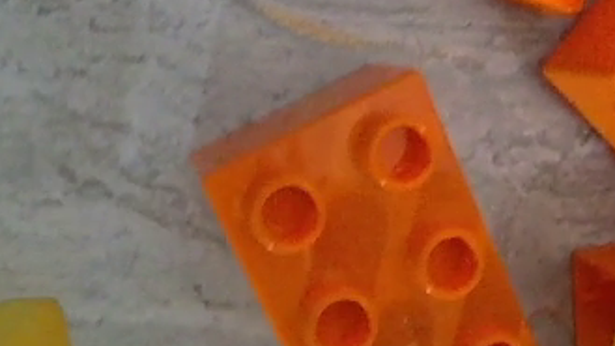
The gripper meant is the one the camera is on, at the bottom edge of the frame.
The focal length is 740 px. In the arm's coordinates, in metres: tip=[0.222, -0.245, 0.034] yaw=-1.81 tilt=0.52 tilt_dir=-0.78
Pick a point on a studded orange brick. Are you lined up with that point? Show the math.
Studded orange brick: at (387, 288)
Spot straight below the gripper: (340, 340)
Gap right in the image: about 0.007 m
Gap up in the image: about 0.007 m
Image right, in the arm's axes = (cos(yaw), sin(yaw)) = (cos(-1.81), sin(-1.81)) = (-0.237, -0.972)
Image up, in the arm's axes = (-sin(yaw), cos(yaw)) = (0.972, -0.237)
Move = gap right * image right + gap up * image up = 0.007 * (-0.237, -0.972) + 0.007 * (0.972, -0.237) = (0.005, -0.008) m
Goal = tip + move = (0.222, -0.245) + (0.005, -0.008) = (0.227, -0.253) m
Distance to move = sqrt(0.005^2 + (-0.008)^2) = 0.009 m
Lined up (within 0.02 m)? 0.009 < 0.02, so yes
